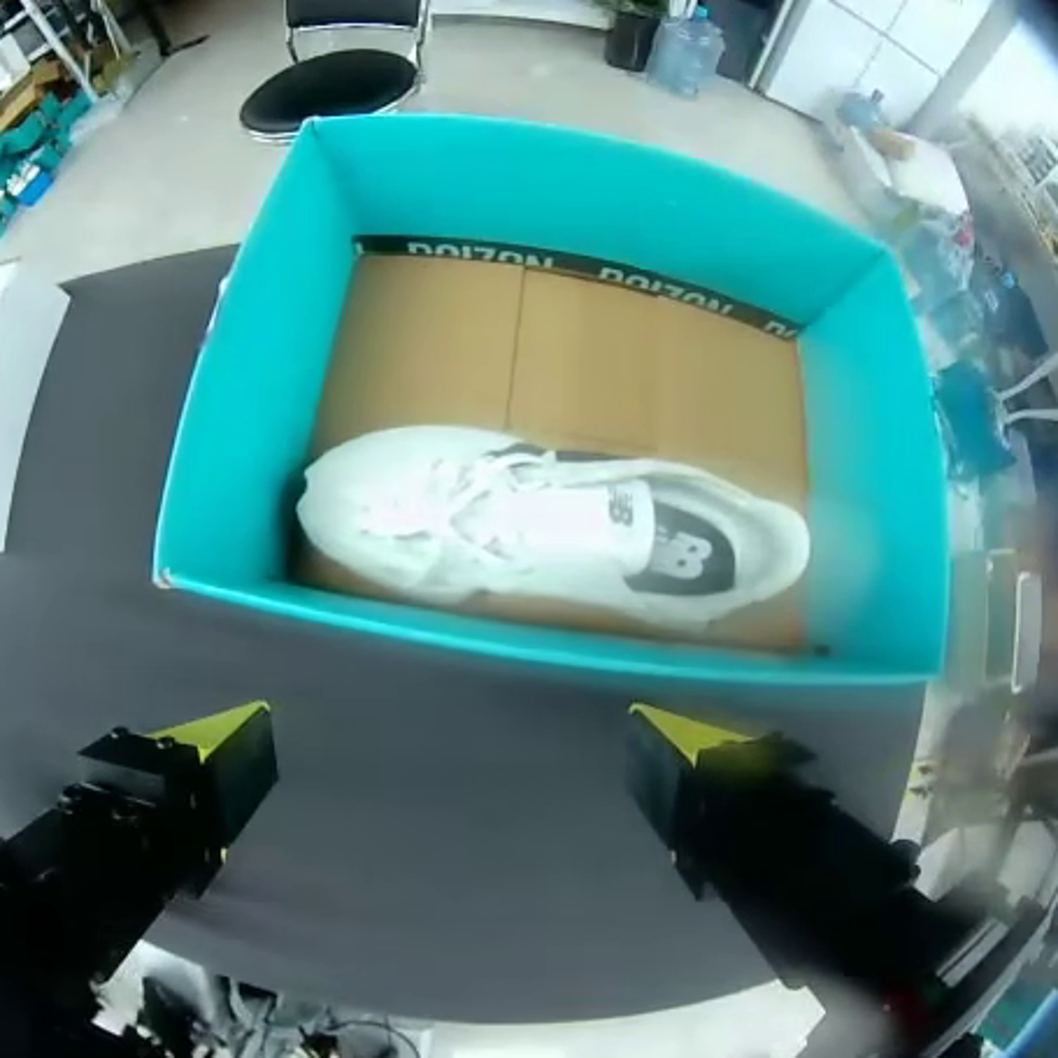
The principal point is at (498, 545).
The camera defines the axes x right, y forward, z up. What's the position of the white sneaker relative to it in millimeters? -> (-4, 240, 12)
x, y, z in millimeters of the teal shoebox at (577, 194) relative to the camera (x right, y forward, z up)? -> (79, 259, 225)
